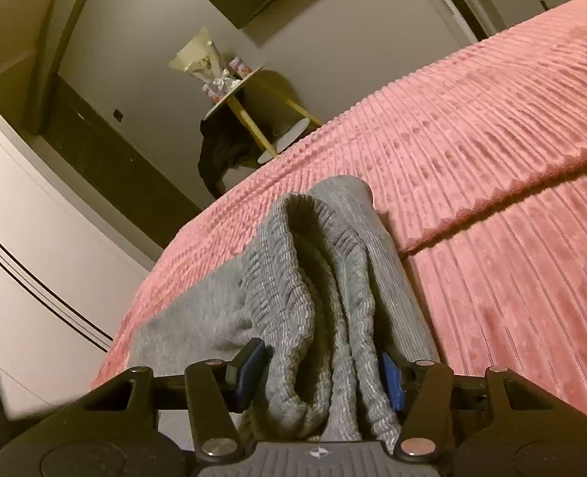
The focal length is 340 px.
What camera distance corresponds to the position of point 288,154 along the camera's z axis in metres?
0.585

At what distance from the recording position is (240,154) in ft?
6.137

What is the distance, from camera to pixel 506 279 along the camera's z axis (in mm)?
142

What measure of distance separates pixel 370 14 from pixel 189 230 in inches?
56.35

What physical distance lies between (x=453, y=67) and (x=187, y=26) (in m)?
1.886

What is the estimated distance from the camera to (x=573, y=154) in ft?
0.472

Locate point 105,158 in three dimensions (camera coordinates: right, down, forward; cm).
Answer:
(-165.4, -73.1, 258.6)

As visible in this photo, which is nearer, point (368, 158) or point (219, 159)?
point (368, 158)

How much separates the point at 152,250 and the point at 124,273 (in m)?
1.661

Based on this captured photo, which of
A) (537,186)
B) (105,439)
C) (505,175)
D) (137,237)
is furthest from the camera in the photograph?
(137,237)

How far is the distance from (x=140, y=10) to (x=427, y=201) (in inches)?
89.32

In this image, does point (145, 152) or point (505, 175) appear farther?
point (145, 152)

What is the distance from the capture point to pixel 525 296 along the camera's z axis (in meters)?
0.129

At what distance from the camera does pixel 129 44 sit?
1.808m

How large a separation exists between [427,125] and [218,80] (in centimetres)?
154.5

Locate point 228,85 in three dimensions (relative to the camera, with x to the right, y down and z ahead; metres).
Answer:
(-0.339, -0.784, 1.580)

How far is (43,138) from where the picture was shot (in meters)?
2.536

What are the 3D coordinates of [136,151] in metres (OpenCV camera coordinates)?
(-1.277, -0.727, 2.482)

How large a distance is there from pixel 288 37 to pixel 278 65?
0.605 feet

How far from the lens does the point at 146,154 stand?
2483 mm

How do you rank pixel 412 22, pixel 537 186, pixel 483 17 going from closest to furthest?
pixel 537 186, pixel 483 17, pixel 412 22

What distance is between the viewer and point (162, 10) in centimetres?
160.1

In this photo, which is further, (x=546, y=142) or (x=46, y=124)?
(x=46, y=124)
